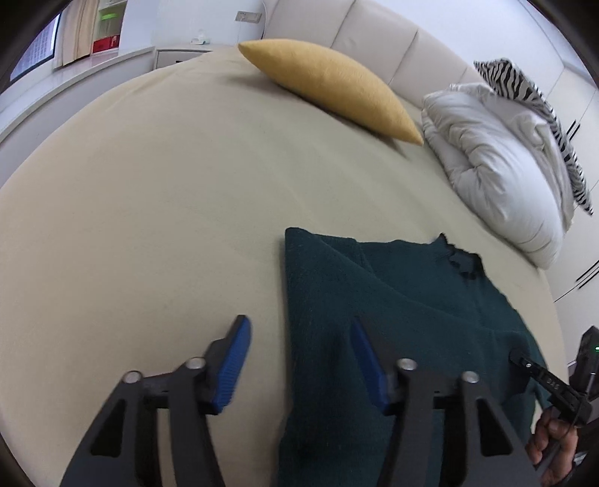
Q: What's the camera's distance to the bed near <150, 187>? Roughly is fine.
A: 16 cm
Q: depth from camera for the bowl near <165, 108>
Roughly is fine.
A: no bowl in view
